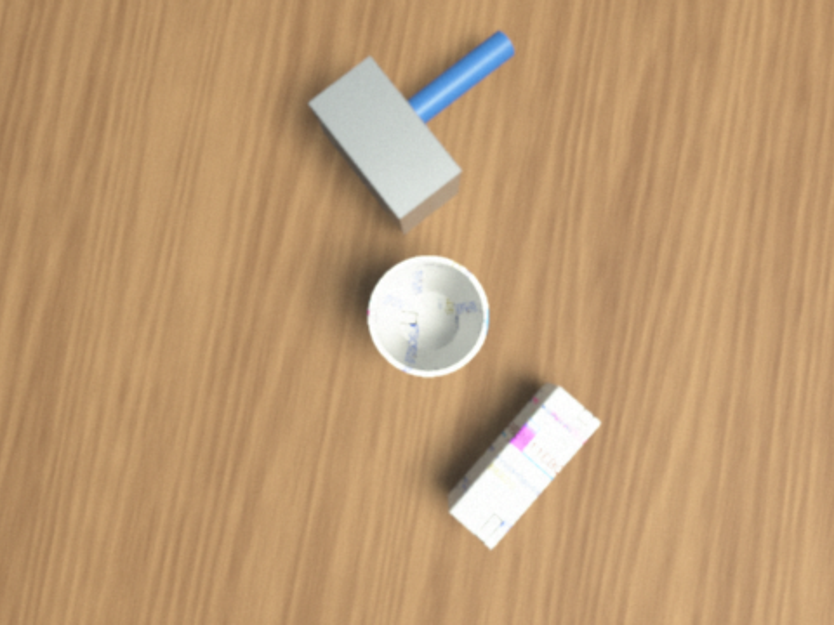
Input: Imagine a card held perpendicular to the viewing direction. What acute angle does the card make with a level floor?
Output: ~3 deg
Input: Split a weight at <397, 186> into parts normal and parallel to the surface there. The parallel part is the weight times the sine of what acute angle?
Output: ~0 deg
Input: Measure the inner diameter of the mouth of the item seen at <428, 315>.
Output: ~4.6 cm
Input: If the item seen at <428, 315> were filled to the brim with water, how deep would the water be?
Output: ~4.9 cm
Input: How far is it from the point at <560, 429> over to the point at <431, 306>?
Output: ~8.4 cm
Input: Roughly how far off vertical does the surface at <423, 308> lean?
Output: ~90 deg
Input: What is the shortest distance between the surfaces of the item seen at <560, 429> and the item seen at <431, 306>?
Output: ~3.9 cm
